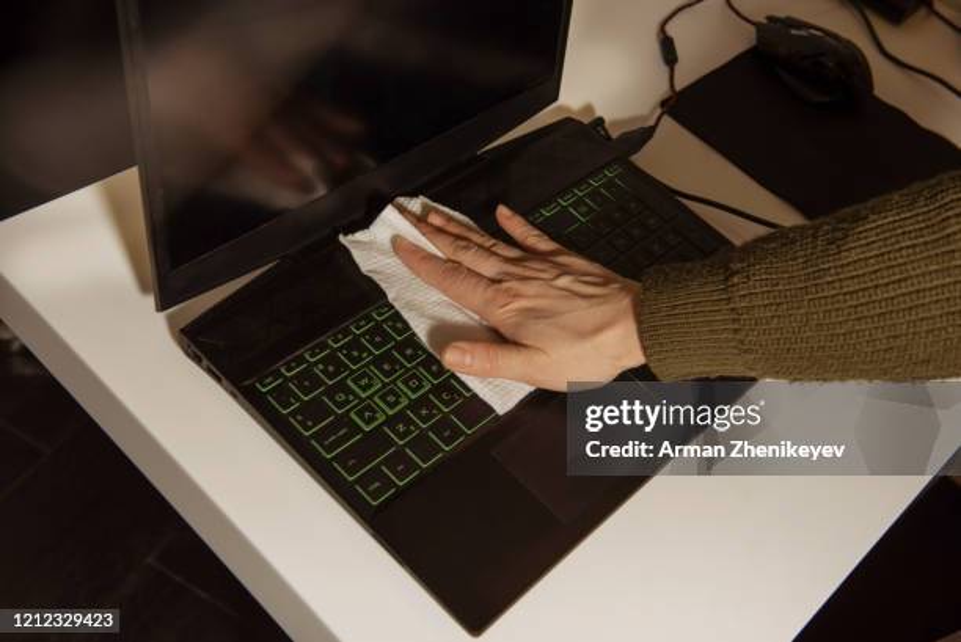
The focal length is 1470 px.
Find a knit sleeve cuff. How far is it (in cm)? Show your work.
Location: (690, 321)
Endpoints: (679, 266), (699, 375)
Apparent size = √((699 - 679)² + (375 - 266)²) = 111 px
True size ≈ 7.4 cm
Depth = focal length × true size / apparent size = 1470 × 7.4 / 111 = 98.0 cm
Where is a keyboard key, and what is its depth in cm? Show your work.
Location: (363, 454)
Endpoints: (338, 470), (390, 438)
Apparent size = √((390 - 338)² + (470 - 438)²) = 61 px
True size ≈ 3.9 cm
Depth = focal length × true size / apparent size = 1470 × 3.9 / 61 = 94.0 cm
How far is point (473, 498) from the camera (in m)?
0.95
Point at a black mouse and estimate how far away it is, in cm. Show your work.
Location: (815, 60)
Endpoints: (757, 27), (872, 91)
Apparent size = √((872 - 757)² + (91 - 27)²) = 132 px
True size ≈ 11.0 cm
Depth = focal length × true size / apparent size = 1470 × 11.0 / 132 = 122.5 cm
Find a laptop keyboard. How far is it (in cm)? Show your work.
Location: (410, 388)
Endpoints: (310, 445), (680, 209)
Apparent size = √((680 - 310)² + (445 - 209)²) = 439 px
True size ≈ 29.0 cm
Depth = focal length × true size / apparent size = 1470 × 29.0 / 439 = 97.1 cm
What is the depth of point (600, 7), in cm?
126.3
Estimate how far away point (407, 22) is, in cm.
93.4
